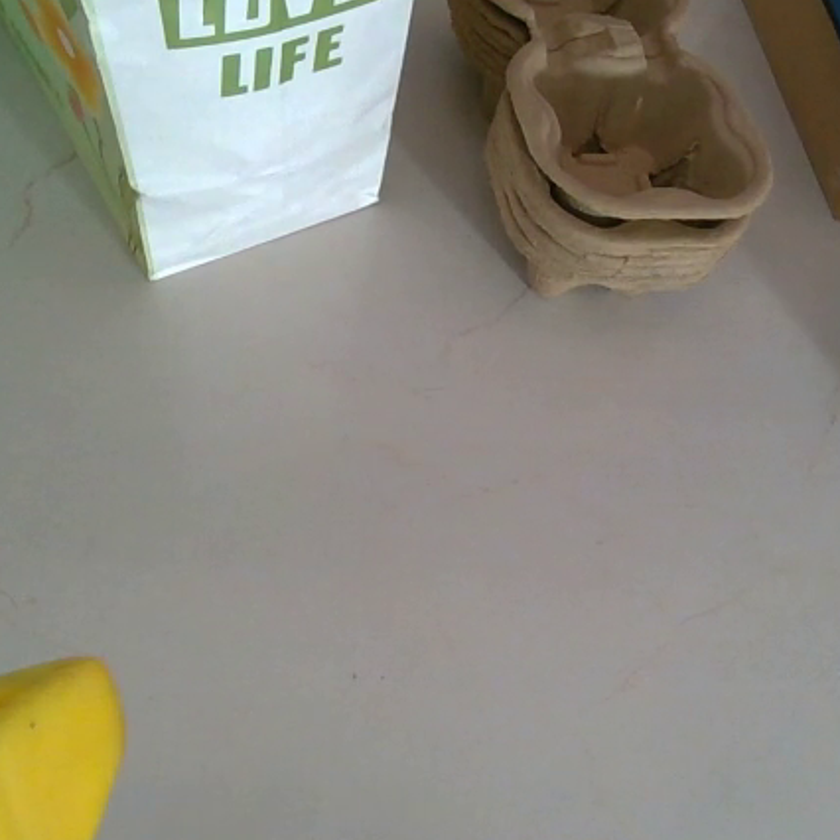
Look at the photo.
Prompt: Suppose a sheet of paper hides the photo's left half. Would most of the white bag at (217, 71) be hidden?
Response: yes

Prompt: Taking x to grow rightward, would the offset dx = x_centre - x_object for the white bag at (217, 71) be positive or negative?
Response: positive

